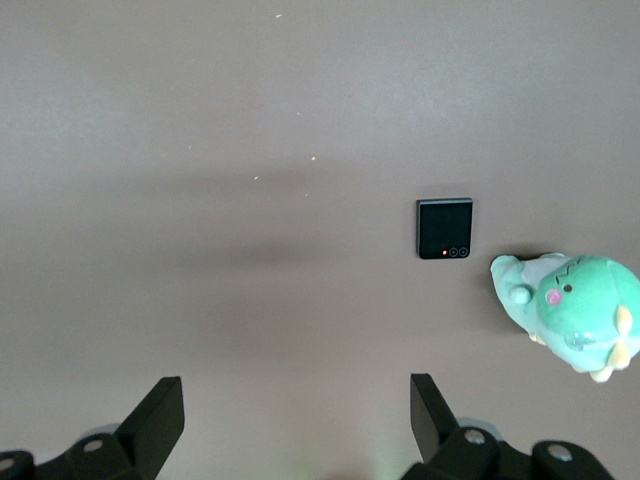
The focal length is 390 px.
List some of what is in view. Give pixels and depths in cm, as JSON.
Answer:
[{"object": "phone", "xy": [445, 228], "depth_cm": 52.7}]

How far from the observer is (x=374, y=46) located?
0.48 meters

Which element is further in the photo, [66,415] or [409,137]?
[66,415]

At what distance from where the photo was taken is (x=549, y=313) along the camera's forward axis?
0.41 m

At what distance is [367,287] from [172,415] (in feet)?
1.46

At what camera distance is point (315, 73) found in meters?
0.49

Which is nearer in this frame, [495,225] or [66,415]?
[495,225]

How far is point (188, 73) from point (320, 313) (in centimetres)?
37.8

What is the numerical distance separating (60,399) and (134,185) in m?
0.41

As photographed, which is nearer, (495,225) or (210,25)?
(210,25)

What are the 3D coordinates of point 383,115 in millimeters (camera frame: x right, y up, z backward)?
(79, 164, -503)

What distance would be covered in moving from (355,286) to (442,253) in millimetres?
132

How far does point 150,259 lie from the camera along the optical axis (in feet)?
1.88

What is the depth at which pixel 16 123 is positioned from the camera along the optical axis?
52.6cm

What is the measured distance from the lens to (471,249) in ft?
1.79

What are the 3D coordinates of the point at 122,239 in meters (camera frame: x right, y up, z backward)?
(-0.294, 0.003, -0.566)

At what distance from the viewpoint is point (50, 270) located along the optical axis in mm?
585

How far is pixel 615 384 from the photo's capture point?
0.59 meters
